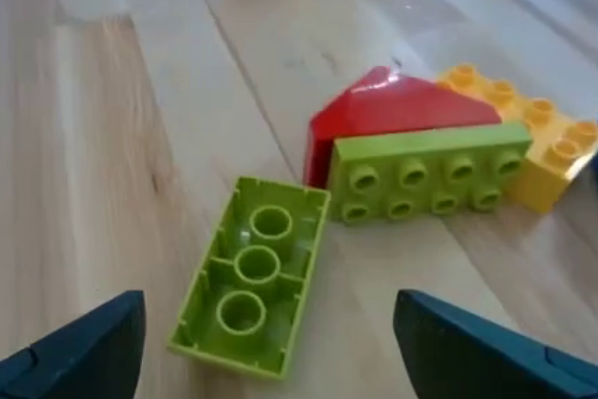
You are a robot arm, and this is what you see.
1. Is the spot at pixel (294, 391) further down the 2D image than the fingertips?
yes
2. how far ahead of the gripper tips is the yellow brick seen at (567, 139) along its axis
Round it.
6 cm
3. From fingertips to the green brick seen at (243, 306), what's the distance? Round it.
2 cm
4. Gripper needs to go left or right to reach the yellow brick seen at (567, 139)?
right
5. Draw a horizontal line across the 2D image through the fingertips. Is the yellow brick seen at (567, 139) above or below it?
above
